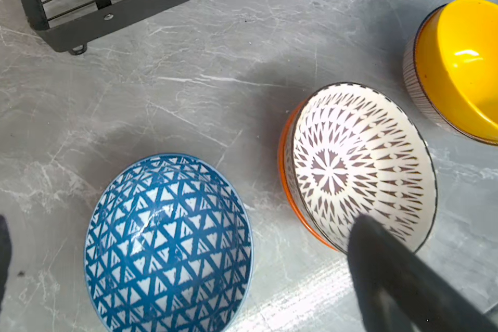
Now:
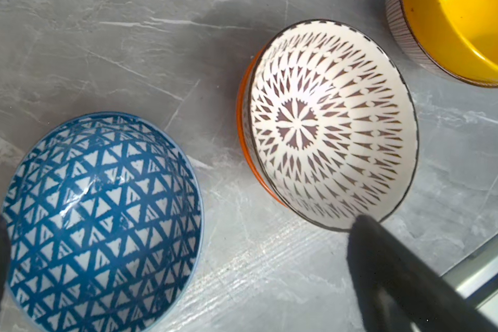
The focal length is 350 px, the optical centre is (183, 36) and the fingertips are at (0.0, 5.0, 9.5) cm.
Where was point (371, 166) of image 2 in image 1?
[397, 212]
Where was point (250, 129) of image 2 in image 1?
[293, 173]
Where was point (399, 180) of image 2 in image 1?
[421, 223]
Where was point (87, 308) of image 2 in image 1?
[151, 326]
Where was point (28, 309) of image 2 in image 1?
[107, 321]
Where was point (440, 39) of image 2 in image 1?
[451, 102]
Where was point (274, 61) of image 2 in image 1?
[309, 116]
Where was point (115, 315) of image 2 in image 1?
out of view
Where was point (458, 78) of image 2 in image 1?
[469, 136]
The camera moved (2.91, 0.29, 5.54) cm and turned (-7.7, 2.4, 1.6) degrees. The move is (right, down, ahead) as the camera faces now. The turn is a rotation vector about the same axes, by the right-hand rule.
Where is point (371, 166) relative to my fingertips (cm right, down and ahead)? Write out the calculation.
In image 1: (397, 212)
Lens distortion: small, but non-square pixels can throw off triangulation
Depth by eye ~ 22.7 cm
Right of the camera ~ 12.3 cm
Down from the camera ~ 7.9 cm
From the fingertips = (right, down, depth) - fingertips = (12.3, 7.9, 22.7) - (0.0, 5.0, 9.5) = (12.3, 2.9, 13.2) cm
Between the fingers? no
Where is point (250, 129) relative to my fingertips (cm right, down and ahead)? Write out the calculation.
In image 1: (293, 173)
Lens distortion: small
Corrected for the turn = (293, 173) rotated by (7.7, -2.4, -1.6) degrees = (276, 117)
Disparity in x = 276 - 250 = 26 px
Pixels from centre = 276 - 183 = 93 px
Depth = (focal length * move right - pixels from centre * move ahead) / disparity = (350 * 2.91 - 93 * 5.54) / 26 = (1018.5 - 515.22) / 26 = 503.28 / 26 = 19.4 cm
Right of the camera ~ 3.7 cm
Down from the camera ~ 4.8 cm
From the fingertips = (right, down, depth) - fingertips = (3.7, 4.8, 19.4) - (0.0, 5.0, 9.5) = (3.7, -0.2, 9.9) cm
Between the fingers? no
